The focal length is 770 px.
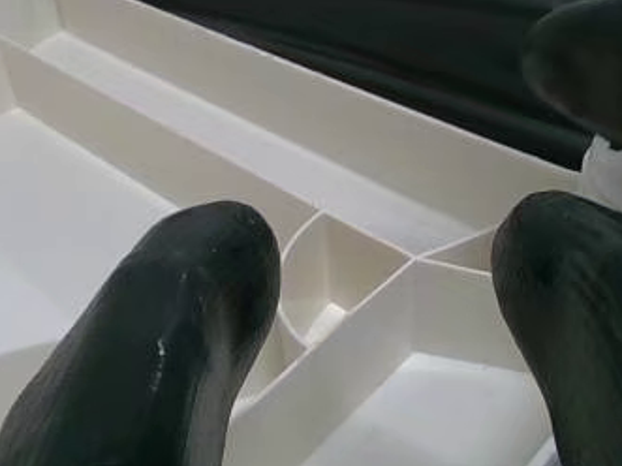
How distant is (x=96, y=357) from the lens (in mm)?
65

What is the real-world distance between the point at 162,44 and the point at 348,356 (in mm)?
183

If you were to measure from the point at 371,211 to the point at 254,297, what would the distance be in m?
0.15

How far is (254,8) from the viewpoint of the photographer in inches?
14.47

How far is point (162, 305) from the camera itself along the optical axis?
70mm

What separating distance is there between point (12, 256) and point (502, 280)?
182mm

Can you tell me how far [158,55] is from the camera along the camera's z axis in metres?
0.31

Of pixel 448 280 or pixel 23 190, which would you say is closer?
pixel 448 280

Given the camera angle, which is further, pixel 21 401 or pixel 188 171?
pixel 188 171

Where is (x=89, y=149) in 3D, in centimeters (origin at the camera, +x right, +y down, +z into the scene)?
(-8.4, -3.2, 28.5)

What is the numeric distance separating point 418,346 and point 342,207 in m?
0.07

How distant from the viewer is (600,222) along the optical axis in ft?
0.26

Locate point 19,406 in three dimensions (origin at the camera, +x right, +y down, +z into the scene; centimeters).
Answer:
(-2.4, 1.4, 6.4)

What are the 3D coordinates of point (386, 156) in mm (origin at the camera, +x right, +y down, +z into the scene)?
(24, -25, 245)

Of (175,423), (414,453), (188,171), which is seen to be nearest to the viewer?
(175,423)

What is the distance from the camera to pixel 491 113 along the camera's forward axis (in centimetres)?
27.0

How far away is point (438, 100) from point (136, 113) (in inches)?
4.39

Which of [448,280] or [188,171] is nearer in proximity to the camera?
[448,280]

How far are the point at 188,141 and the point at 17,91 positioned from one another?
10.6 cm

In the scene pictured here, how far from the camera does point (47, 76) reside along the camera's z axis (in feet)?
0.92

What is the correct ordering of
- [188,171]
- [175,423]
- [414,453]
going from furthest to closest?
[188,171], [414,453], [175,423]

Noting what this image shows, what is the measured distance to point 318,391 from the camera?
0.552 feet

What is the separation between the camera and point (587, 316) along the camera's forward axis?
0.236 feet
